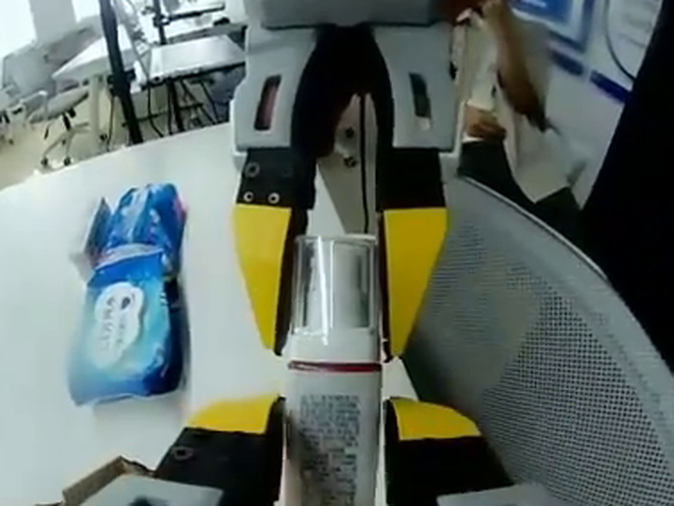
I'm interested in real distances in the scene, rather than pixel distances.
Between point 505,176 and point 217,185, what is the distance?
0.674 m

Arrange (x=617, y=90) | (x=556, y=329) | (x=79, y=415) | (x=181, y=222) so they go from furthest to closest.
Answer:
(x=617, y=90) > (x=181, y=222) > (x=79, y=415) > (x=556, y=329)

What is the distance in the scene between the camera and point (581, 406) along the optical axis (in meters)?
0.216

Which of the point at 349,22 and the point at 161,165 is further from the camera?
the point at 161,165

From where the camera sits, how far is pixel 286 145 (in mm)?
123

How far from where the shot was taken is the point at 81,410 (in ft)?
0.996

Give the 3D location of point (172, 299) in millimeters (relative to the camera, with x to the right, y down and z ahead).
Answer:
(-183, 54, 391)

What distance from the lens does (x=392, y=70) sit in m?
0.125

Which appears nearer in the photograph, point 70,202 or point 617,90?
point 70,202

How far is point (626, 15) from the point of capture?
2.498 ft

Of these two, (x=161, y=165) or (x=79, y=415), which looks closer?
(x=79, y=415)

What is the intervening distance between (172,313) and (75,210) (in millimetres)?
358

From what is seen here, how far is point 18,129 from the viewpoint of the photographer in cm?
254.9

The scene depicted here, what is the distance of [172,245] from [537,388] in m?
0.424

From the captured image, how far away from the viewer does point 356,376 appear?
0.105 metres

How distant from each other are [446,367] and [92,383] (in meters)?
0.336

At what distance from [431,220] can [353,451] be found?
0.073 m

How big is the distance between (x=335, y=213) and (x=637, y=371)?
1.309ft

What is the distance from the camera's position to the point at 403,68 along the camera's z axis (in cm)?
12.5

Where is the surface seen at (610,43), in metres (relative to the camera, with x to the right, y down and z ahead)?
(0.945, -0.690, 0.884)

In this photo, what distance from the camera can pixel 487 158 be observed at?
2.917 feet

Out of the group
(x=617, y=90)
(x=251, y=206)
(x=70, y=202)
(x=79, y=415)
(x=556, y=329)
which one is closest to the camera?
(x=251, y=206)

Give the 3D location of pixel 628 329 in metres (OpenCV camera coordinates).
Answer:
(0.199, 0.057, 0.198)
